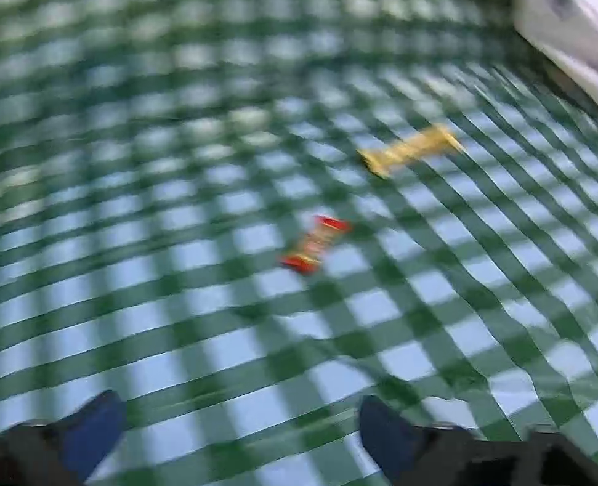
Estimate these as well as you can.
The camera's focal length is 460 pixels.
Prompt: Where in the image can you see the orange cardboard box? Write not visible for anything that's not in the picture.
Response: not visible

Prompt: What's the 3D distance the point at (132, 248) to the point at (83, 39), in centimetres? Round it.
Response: 28 cm

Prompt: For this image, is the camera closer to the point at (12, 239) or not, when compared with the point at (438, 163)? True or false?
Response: true

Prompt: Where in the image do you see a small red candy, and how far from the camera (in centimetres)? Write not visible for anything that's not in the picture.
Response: (315, 245), 41 cm

